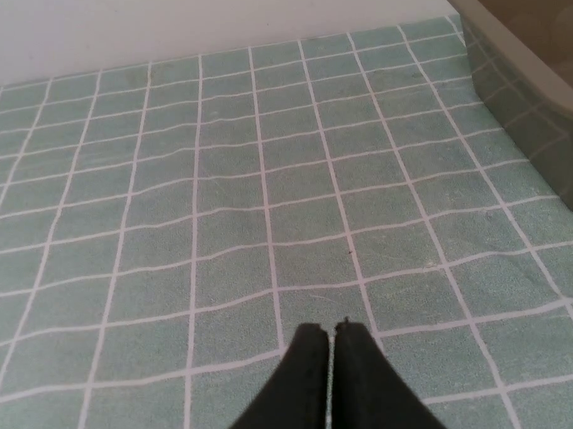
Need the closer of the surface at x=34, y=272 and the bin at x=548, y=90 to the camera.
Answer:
bin at x=548, y=90
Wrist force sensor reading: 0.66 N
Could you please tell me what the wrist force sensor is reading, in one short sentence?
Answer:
The wrist force sensor reads 0.66 N.
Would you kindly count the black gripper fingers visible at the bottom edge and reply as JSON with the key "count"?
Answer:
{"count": 2}
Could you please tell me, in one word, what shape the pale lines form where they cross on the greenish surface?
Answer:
Rectangles
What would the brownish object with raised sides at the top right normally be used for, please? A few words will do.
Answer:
Holding things
